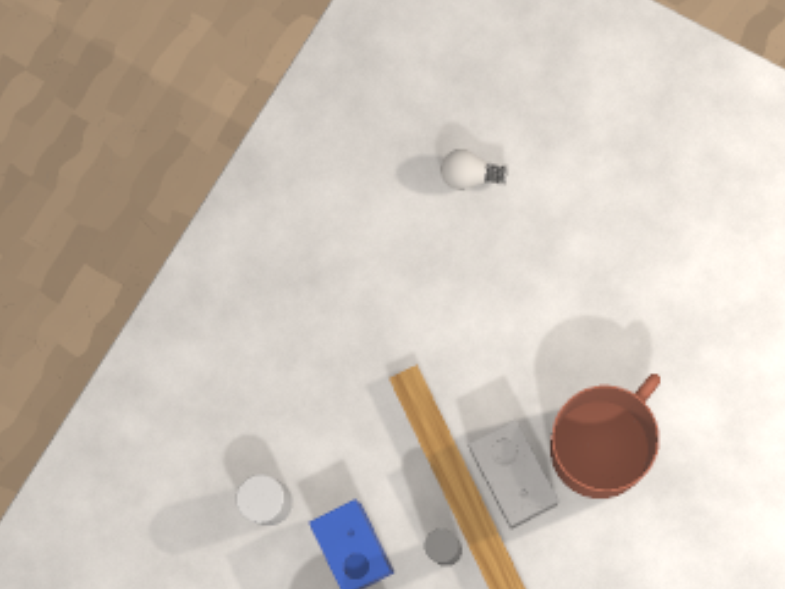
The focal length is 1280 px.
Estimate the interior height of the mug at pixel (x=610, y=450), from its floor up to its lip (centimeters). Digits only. 6.4
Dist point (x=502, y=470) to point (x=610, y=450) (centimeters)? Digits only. 9.6
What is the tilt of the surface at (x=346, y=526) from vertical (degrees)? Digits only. 89
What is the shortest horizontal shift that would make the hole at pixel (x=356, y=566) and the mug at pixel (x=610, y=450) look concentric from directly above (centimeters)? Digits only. 20.9
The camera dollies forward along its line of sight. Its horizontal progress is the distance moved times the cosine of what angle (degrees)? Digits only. 75
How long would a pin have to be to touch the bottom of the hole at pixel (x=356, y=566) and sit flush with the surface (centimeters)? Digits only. 1.1
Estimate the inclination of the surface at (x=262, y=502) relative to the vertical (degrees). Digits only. 89
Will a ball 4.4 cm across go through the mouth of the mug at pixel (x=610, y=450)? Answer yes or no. yes
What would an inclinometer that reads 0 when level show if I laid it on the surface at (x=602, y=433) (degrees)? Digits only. 0
